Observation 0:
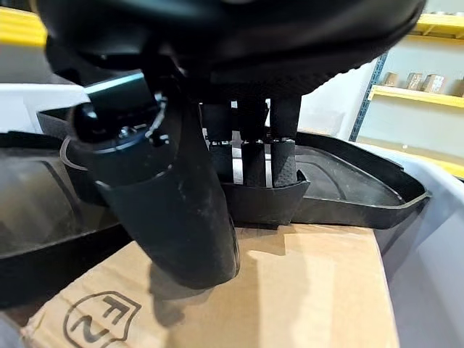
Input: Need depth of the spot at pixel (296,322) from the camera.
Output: 94 millimetres
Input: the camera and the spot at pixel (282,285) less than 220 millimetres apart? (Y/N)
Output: Y
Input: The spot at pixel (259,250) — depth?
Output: 127 millimetres
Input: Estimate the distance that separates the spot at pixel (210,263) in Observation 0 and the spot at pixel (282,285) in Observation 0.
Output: 48 millimetres
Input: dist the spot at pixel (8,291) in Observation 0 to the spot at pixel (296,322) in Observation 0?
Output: 139 millimetres
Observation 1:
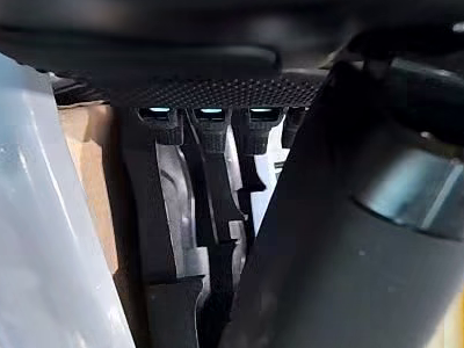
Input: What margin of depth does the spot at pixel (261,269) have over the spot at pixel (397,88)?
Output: 22 millimetres
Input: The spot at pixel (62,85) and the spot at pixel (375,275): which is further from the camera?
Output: The spot at pixel (62,85)
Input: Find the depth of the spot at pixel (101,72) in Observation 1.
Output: 65 millimetres
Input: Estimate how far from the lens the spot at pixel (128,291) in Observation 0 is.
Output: 98 millimetres
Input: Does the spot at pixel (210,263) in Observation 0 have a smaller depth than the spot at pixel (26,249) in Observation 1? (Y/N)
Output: Y
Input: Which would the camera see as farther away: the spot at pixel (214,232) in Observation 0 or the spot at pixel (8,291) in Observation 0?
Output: The spot at pixel (8,291) in Observation 0
